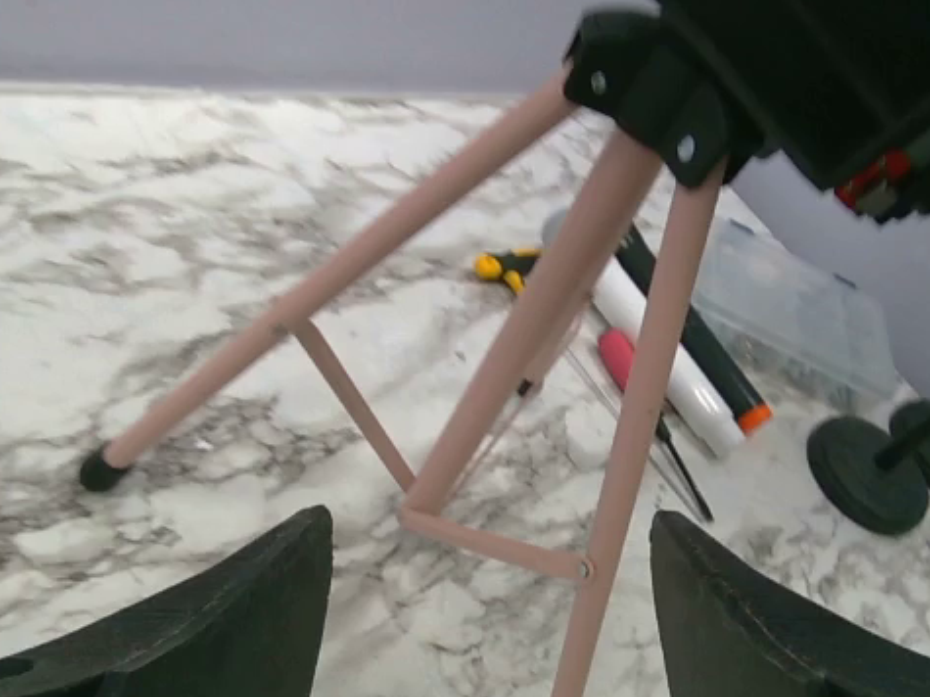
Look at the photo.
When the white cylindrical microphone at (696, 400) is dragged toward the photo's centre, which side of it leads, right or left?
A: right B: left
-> B
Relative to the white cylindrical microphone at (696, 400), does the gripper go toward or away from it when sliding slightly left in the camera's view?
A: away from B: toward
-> A
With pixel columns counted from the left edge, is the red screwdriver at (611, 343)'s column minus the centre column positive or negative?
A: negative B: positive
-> B
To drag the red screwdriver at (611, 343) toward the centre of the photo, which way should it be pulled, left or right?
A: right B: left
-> B
